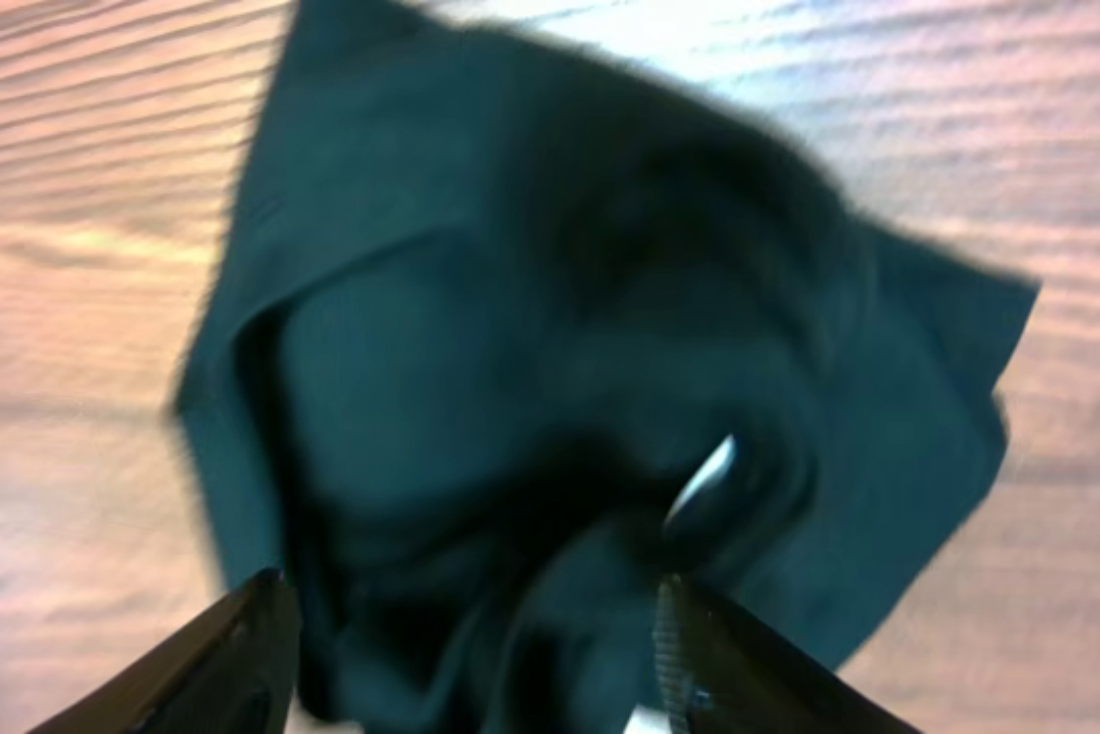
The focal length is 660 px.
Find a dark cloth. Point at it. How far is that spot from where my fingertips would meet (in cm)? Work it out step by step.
Where the fingertips would meet: pixel (473, 607), depth ≈ 9.5 cm
Dark cloth: pixel (555, 284), depth ≈ 21.5 cm
Forward = object depth - fingertip depth = 21.5 - 9.5 = 12.0 cm
Right of the fingertips ≈ 2.6 cm
Down from the fingertips ≈ -6.1 cm
Distance = √(forward² + right² + down²) = √(12.0² + 2.6² + (-6.1)²) = 13.7 cm
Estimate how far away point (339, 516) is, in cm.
25.3
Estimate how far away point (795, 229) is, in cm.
19.4
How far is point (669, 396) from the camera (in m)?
0.215
